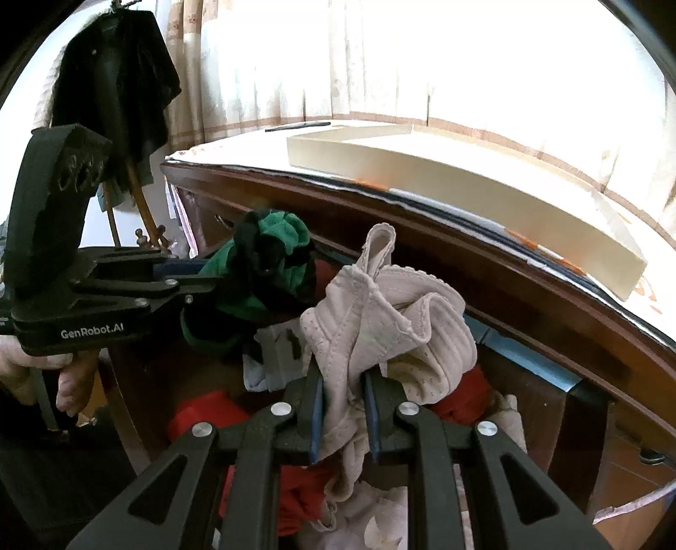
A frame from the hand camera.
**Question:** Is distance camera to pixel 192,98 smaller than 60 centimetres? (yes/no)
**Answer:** no

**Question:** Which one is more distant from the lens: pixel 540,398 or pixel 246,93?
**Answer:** Pixel 246,93 is deeper.

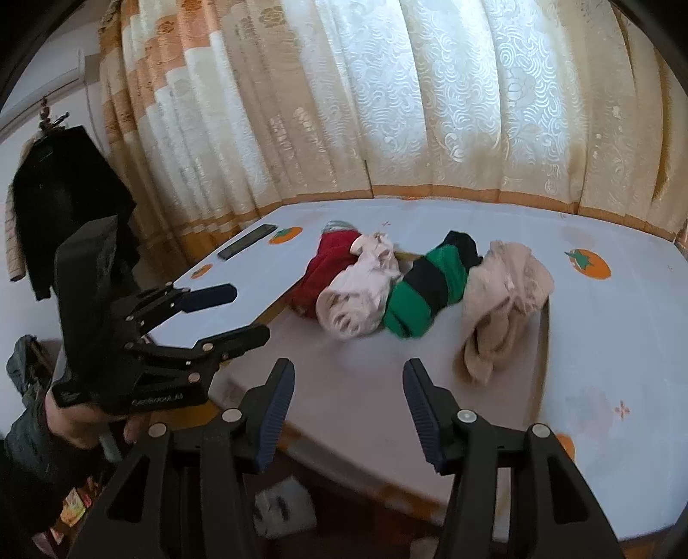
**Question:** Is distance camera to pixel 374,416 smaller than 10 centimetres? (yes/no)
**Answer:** no

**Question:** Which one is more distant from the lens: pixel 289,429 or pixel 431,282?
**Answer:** Pixel 431,282 is deeper.

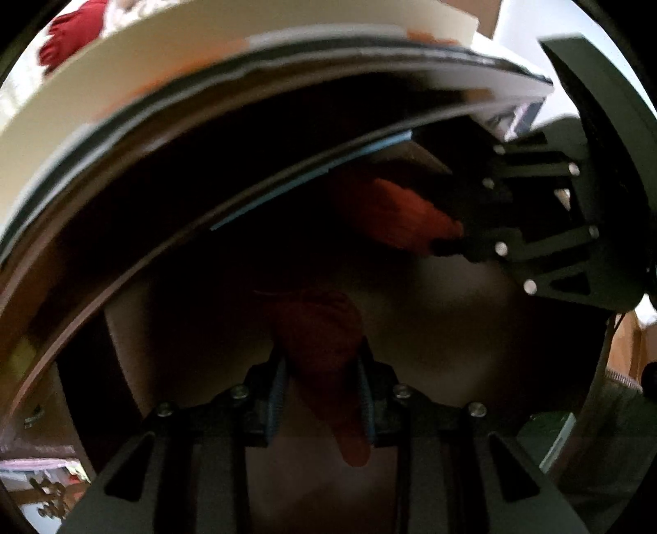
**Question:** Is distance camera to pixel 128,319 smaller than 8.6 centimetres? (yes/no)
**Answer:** no

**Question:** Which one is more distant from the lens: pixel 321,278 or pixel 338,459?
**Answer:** Pixel 321,278 is deeper.

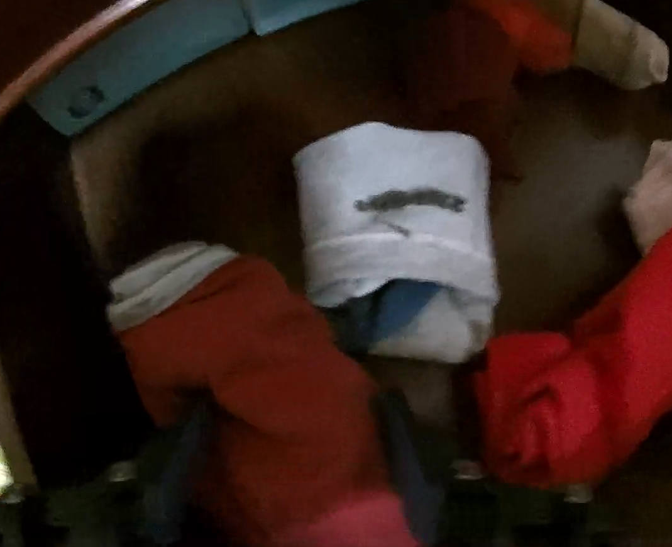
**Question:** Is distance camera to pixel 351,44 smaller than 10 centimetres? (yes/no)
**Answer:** no

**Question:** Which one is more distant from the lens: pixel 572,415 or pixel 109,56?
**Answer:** Pixel 109,56 is deeper.

